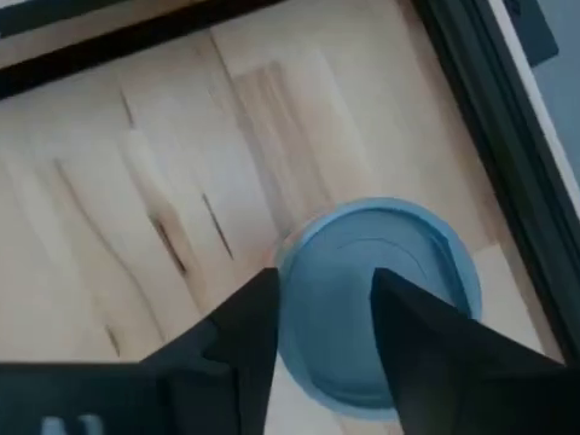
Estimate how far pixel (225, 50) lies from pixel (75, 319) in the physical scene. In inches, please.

Roughly 5 inches.

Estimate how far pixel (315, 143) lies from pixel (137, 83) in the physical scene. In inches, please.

Roughly 3 inches.

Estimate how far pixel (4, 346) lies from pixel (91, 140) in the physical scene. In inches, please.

Roughly 4 inches.

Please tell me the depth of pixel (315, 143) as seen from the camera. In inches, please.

It's about 7 inches away.

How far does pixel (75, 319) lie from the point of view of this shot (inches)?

Estimated at 6 inches.

